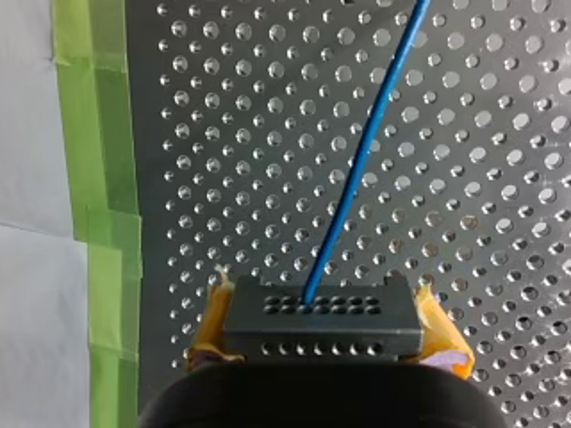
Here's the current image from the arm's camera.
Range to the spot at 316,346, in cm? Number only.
11.6
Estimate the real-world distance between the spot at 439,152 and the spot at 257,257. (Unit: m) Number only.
0.133
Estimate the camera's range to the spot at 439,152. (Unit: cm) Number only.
30.8
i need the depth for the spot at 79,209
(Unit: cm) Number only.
37.9
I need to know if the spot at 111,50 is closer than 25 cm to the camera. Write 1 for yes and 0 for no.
0
